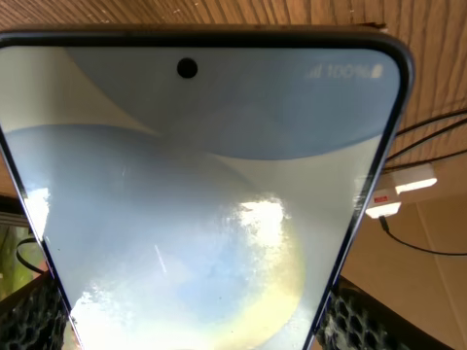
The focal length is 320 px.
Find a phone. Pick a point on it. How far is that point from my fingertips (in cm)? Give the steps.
Where the fingertips would meet: pixel (195, 287), depth ≈ 9.5 cm
Phone: pixel (195, 141), depth ≈ 6.2 cm
Forward = object depth - fingertip depth = 6.2 - 9.5 = -3.3 cm
Right of the fingertips ≈ 0.0 cm
Down from the fingertips ≈ -4.0 cm
Straight-line distance = sqrt(forward^2 + right^2 + down^2) = sqrt((-3.3)^2 + 0.0^2 + (-4.0)^2) = 5.2 cm
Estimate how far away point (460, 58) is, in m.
0.218
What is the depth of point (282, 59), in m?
0.053
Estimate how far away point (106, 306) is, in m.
0.091
